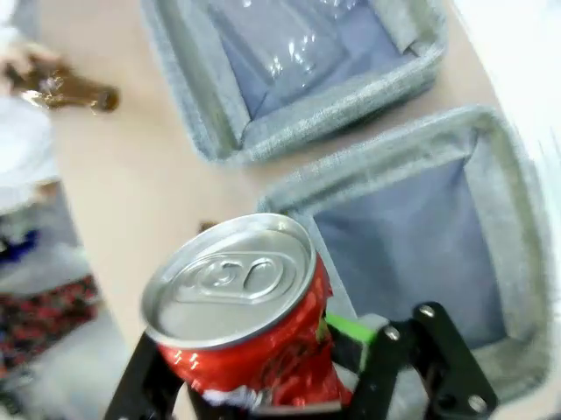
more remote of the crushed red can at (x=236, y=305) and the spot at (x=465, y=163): spot at (x=465, y=163)
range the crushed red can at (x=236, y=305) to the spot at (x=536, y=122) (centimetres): 33
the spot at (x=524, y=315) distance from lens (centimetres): 25
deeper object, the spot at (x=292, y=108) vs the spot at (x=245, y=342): spot at (x=292, y=108)
